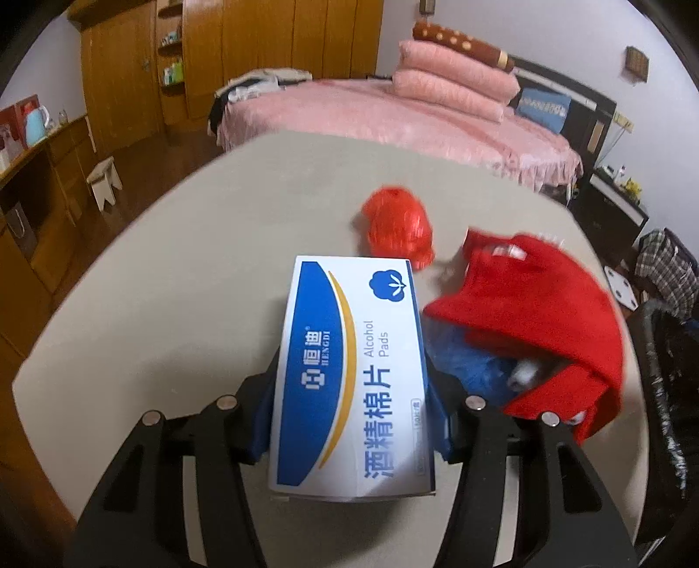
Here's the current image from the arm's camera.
### Where along the depth axis is the grey table near (184, 280), counting from the camera?
181 millimetres.

### depth from camera for the spot at (331, 517)
93 millimetres.

### Depth order question: does the spot at (274, 105) come after the spot at (155, 360) going away from the camera? Return a boolean.
True

### Camera-to-crumpled red plastic bag near (400, 225) range?
173 millimetres.

### what's the real distance the crumpled red plastic bag near (400, 225) to the grey table near (184, 280)
167 millimetres.

### Quick one: depth of the spot at (281, 438)?
75 millimetres.

### Work out how much farther the spot at (264, 354) lies from the camera than the spot at (315, 395) does.
65 millimetres.

### Depth estimate for the spot at (449, 105), please.
1029 millimetres.

